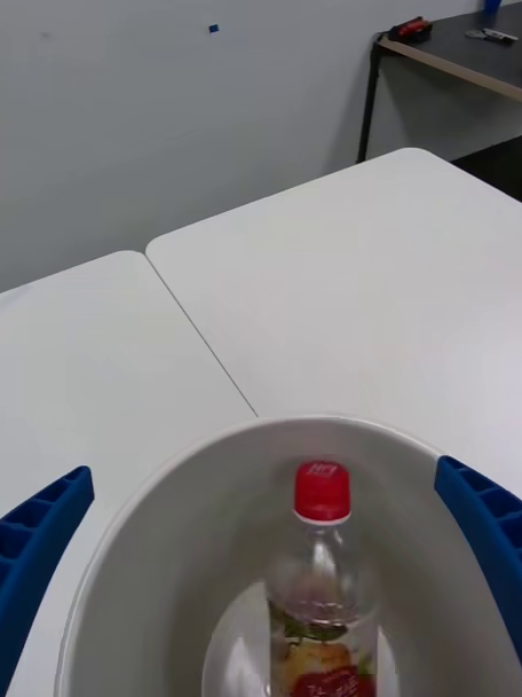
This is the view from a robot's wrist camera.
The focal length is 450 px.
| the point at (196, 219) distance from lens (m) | 1.74 |
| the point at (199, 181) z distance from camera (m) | 1.64 |
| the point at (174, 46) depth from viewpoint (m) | 1.31 |
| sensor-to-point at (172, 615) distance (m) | 0.27 |
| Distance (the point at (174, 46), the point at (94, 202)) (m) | 0.53 |
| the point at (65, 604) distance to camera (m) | 0.39 |
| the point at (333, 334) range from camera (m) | 0.58 |
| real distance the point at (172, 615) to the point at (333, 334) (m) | 0.38 |
